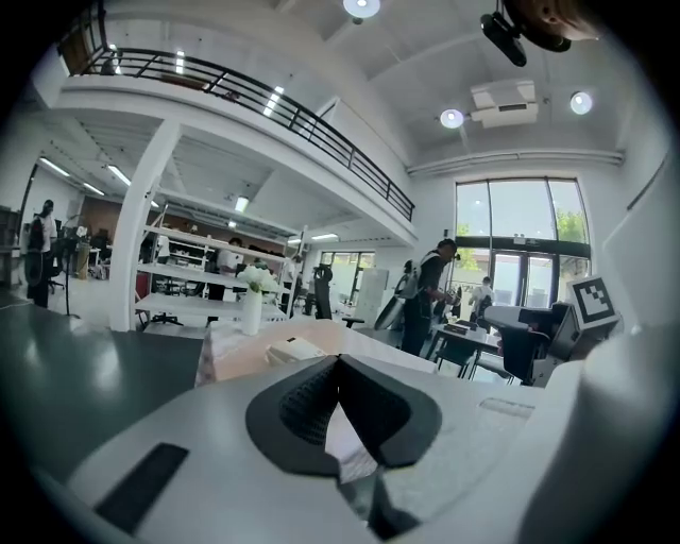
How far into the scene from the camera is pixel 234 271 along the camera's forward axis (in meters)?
2.22

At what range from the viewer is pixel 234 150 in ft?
4.92

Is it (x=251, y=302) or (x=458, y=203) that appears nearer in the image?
(x=251, y=302)

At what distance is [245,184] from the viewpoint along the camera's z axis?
275.9 centimetres

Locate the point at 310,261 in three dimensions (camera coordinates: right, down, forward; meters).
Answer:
(-1.019, -0.472, 5.878)

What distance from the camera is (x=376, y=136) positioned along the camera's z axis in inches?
126.94

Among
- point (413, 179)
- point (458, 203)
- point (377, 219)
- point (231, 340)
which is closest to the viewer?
point (231, 340)

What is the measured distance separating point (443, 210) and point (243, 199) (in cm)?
478.7

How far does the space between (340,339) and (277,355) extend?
43.1 centimetres

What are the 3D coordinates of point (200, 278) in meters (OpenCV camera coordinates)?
(-1.564, 0.048, 1.498)

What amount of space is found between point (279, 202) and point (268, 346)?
3517mm

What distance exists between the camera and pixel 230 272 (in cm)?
217.3

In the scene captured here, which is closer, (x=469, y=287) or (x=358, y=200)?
(x=358, y=200)

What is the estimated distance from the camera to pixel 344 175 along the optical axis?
233.0 centimetres

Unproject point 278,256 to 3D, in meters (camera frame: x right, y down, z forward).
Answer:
(-0.787, -0.240, 2.051)

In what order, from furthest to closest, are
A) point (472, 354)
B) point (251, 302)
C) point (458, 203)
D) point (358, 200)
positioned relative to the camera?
point (458, 203)
point (358, 200)
point (472, 354)
point (251, 302)

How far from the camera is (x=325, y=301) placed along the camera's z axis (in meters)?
1.43

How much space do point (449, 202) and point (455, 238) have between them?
3.301 ft

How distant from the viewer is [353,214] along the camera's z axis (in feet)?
11.09

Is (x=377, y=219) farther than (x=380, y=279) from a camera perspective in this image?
No

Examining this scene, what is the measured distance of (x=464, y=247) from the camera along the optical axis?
133.46 inches

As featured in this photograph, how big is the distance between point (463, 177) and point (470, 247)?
196.2cm

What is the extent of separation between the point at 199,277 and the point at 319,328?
5.353ft
